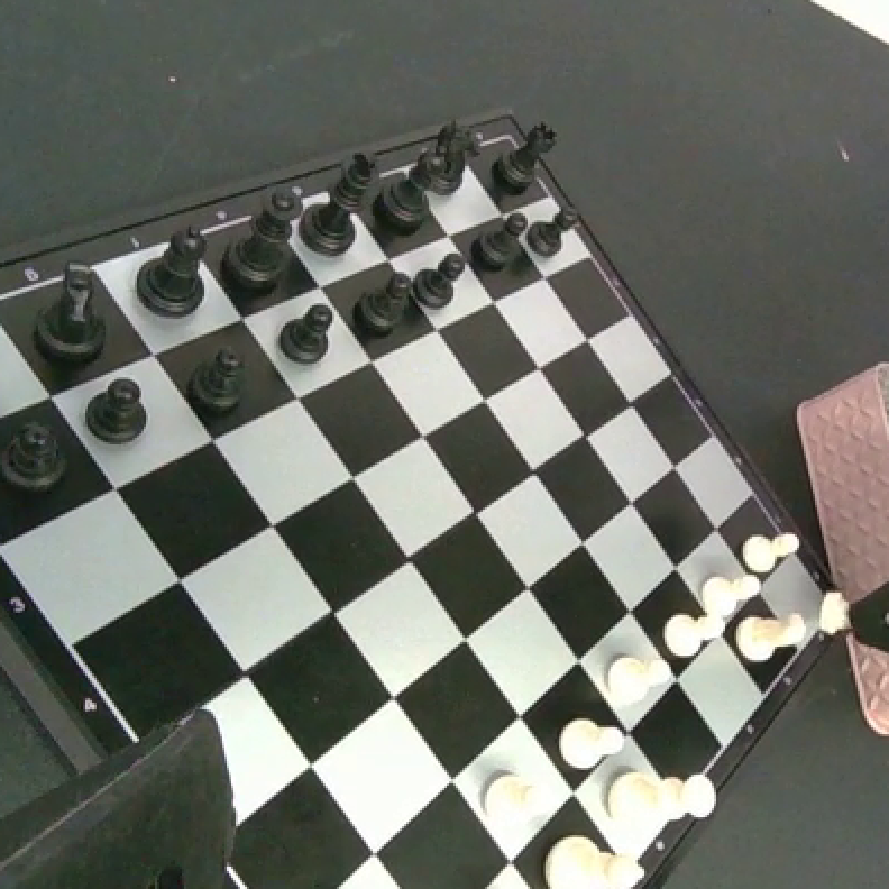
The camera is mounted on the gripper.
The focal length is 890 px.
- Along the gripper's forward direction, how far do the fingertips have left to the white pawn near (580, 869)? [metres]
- 0.121 m.
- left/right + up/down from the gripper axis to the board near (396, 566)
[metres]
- 0.062 m to the left, then 0.080 m down.
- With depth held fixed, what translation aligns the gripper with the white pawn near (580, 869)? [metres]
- 0.002 m to the left, then 0.158 m down.
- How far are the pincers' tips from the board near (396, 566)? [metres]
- 0.199 m.
